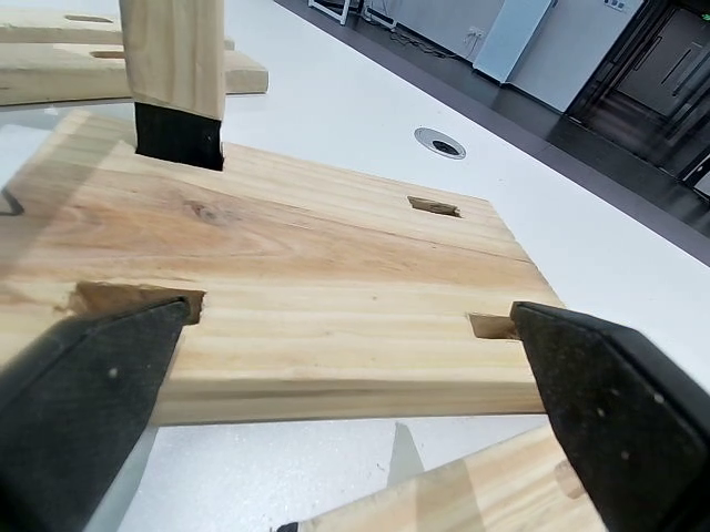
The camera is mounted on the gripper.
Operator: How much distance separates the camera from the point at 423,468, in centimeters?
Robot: approximately 11.6 centimeters
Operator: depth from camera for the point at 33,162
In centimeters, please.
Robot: approximately 12.4 centimeters
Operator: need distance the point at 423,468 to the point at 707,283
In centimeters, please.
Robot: approximately 39.1 centimeters
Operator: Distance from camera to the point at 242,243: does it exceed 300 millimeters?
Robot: no
